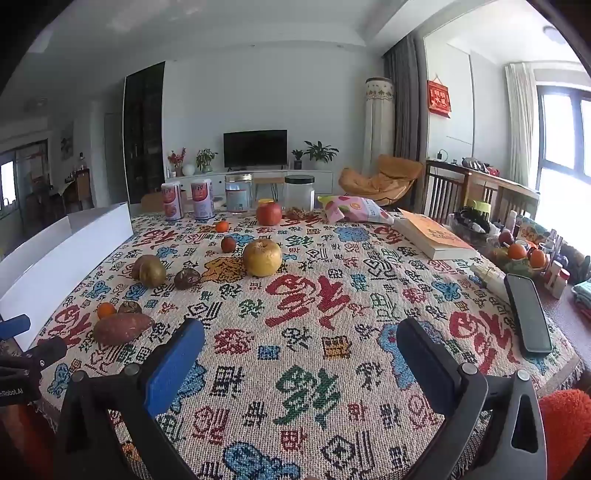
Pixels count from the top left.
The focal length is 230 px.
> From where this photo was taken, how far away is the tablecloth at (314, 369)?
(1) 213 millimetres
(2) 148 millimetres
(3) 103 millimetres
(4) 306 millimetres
1
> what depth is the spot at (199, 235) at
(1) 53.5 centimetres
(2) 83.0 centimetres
1
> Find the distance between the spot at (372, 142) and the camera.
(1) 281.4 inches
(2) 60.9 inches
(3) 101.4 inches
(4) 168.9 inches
3
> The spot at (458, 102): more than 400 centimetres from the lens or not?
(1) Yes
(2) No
2
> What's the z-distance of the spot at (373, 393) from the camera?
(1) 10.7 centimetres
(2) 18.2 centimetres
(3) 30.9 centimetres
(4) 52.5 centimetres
2
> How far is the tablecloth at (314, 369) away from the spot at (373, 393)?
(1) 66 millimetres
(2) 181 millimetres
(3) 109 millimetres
1
